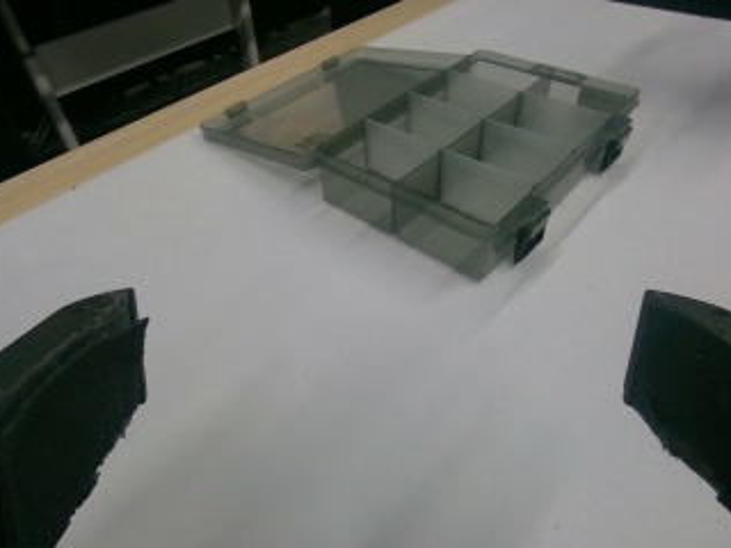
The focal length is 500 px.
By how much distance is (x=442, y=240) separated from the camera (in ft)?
0.931

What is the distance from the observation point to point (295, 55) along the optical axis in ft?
1.864

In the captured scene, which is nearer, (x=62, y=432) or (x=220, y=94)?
(x=62, y=432)

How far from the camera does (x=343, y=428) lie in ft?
0.748

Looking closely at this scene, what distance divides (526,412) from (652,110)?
31.3cm

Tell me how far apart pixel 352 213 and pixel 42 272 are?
20.1 centimetres

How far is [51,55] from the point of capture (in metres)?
1.401

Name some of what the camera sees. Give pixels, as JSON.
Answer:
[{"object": "box", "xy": [478, 160]}]

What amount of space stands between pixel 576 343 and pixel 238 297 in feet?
0.604

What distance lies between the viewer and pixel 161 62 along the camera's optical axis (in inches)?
79.37

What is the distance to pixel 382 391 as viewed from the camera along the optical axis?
241mm

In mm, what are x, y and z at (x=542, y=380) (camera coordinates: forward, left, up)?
(243, -85, -51)

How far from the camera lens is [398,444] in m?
0.223

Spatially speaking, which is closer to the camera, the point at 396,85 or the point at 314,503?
the point at 314,503

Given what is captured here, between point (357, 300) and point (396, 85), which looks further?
point (396, 85)

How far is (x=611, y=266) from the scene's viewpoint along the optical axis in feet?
0.967

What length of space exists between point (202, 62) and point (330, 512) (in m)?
2.292

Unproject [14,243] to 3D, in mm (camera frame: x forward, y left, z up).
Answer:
(323, 238, 21)
